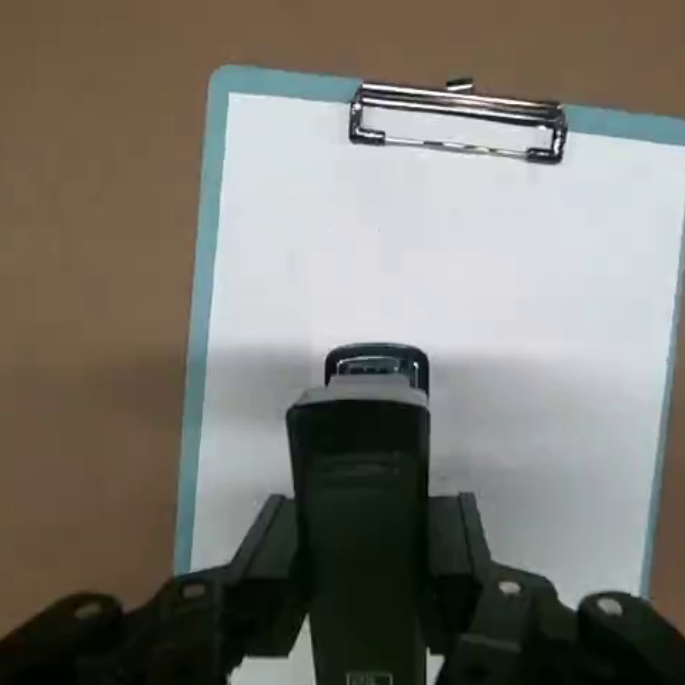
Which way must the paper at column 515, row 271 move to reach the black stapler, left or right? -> left
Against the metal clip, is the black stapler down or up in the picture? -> down
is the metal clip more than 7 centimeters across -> no
